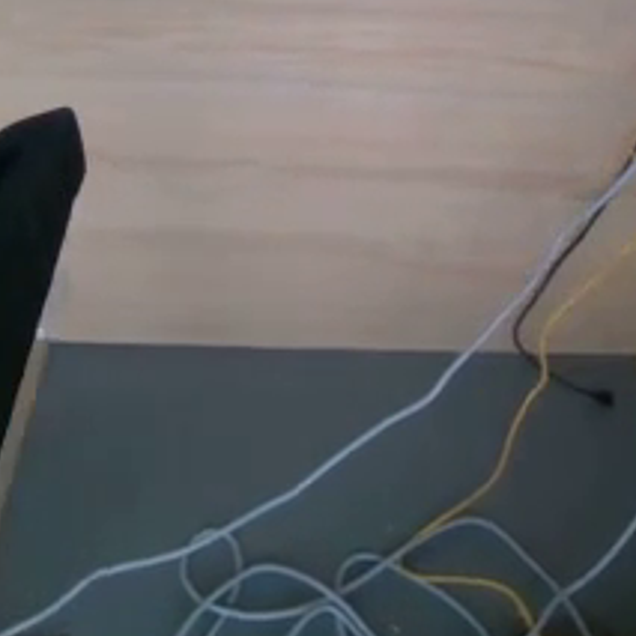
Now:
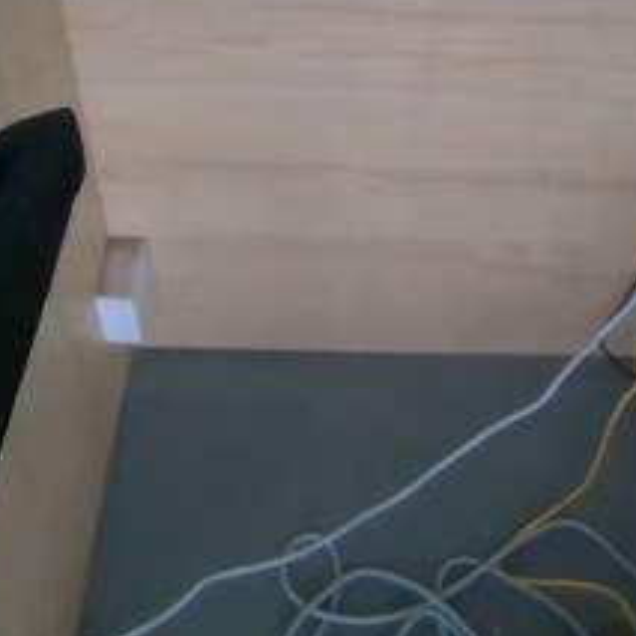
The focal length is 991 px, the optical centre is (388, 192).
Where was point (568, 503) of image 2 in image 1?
[474, 500]
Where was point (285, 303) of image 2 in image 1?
[195, 297]
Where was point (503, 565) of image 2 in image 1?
[404, 562]
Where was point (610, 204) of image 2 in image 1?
[511, 200]
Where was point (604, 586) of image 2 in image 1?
[502, 584]
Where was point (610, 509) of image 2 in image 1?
[515, 506]
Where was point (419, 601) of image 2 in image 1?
[317, 597]
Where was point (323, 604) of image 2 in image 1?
[221, 599]
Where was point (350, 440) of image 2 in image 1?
[259, 435]
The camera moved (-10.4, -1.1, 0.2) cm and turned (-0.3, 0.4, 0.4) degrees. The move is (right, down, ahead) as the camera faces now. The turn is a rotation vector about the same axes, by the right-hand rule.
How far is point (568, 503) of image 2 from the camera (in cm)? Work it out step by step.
Same point in image 1: (474, 500)
Lens distortion: small
With the camera's turn undone = (474, 500) rotated by (0.3, -0.4, -0.4) degrees = (469, 494)
Parallax in x = 469 − 568 = -99 px
Pixels from centre = 469 − 388 = 81 px
Depth = (focal length × move right − pixels from centre × move ahead) ÷ parallax = (991 × (-10.4) − 81 × 0.2) ÷ (-99) = (-10306.4 − 16.2) ÷ (-99) = -10322.6 ÷ (-99) = 104.3 cm
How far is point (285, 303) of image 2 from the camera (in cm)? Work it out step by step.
Same point in image 1: (195, 297)
Lens distortion: small
With the camera's turn undone = (195, 297) rotated by (0.3, -0.4, -0.4) degrees = (189, 293)
Parallax in x = 189 − 285 = -96 px
Pixels from centre = 189 − 388 = -199 px
Depth = (focal length × move right − pixels from centre × move ahead) ÷ parallax = (991 × (-10.4) − (-199) × 0.2) ÷ (-96) = (-10306.4 − (-39.8)) ÷ (-96) = -10266.6 ÷ (-96) = 106.9 cm
